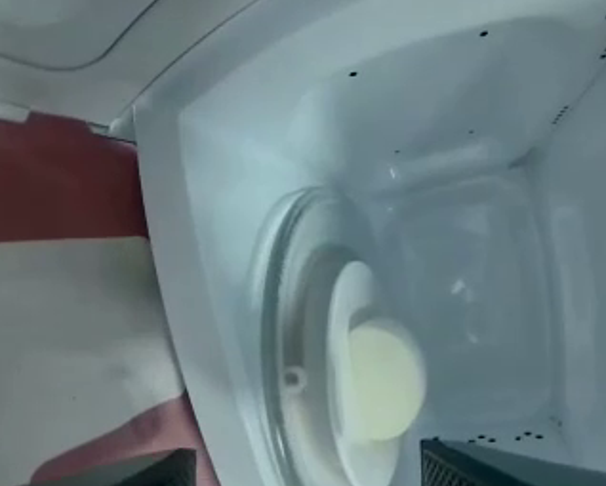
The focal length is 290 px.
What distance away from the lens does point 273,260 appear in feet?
0.407

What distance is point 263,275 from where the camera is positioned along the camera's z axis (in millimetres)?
117

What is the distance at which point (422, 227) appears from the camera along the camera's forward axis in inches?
12.03

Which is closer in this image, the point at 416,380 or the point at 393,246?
the point at 416,380

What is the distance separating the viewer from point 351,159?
22.5cm

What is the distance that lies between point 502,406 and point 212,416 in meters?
0.318

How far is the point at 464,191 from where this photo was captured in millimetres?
281

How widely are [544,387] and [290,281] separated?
0.309 m

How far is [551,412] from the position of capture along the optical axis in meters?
0.213

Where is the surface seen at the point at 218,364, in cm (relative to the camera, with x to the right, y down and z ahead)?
(-3.0, 4.2, 9.3)

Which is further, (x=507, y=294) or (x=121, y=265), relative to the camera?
(x=507, y=294)

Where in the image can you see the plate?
(351, 462)

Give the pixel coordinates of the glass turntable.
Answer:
(277,296)

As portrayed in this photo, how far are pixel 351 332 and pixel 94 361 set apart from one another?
0.133 m

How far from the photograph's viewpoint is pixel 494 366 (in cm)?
25.8

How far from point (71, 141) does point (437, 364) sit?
0.360 metres

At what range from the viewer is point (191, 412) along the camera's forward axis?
0.377 ft

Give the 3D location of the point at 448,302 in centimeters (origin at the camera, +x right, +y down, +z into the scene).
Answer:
(16.0, 6.0, 28.9)
